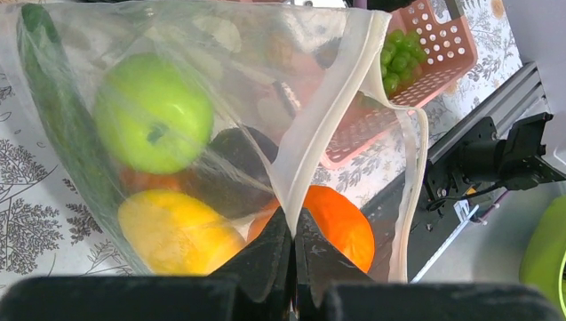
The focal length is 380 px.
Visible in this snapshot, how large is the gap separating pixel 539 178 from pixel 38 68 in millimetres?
541

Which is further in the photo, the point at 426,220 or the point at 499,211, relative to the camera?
the point at 499,211

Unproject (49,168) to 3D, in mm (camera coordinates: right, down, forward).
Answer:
(-188, 7, 314)

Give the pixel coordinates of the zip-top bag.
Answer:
[258,46]

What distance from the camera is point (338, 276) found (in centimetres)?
8.3

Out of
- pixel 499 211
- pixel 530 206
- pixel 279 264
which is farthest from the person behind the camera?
pixel 530 206

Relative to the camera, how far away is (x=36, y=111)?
0.299 meters

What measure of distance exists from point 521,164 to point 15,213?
0.541 m

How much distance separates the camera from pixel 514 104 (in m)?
0.685

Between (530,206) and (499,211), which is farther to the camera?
(530,206)

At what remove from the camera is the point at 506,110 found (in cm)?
67.0

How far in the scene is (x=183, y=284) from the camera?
0.110 feet

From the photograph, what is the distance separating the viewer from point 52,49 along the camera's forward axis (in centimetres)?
27.8

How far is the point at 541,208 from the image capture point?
71.3cm

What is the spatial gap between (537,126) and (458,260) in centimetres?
23.0

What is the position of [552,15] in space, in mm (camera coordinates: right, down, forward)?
(489, -263, 671)

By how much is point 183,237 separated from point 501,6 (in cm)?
71.6

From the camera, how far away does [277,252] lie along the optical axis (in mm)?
97
